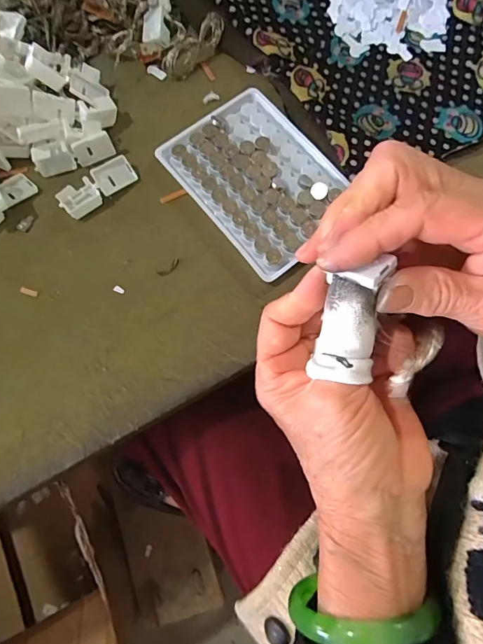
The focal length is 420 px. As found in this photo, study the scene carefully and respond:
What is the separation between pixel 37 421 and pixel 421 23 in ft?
1.340

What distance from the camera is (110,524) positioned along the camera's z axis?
67.5 centimetres

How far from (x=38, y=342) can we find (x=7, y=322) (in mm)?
25

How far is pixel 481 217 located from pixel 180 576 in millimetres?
701

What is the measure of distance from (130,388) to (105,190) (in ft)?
0.461

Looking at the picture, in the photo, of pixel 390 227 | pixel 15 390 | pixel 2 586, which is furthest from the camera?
pixel 2 586

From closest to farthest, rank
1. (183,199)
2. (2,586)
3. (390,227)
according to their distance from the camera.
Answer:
1. (390,227)
2. (183,199)
3. (2,586)

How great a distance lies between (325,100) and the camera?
0.310 m

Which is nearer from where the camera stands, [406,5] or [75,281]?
[75,281]

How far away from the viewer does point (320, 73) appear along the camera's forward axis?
0.320 m

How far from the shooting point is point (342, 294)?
182mm

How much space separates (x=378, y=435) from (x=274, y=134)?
229mm

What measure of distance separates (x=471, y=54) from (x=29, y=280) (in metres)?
0.367

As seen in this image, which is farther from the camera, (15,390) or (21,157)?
(21,157)

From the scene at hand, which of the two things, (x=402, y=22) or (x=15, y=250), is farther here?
(x=402, y=22)

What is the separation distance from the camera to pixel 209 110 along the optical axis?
317 millimetres

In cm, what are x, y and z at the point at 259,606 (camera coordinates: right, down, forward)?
(1.2, 19.8, 29.1)

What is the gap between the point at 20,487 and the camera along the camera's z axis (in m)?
0.247

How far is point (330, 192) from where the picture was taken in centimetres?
28.8

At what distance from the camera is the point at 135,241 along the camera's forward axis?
11.47 inches

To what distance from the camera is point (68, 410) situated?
0.854ft

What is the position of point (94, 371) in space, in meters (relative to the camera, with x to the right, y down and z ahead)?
(-0.093, 0.031, 0.266)

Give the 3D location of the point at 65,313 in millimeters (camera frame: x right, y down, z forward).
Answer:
(-115, -5, 274)
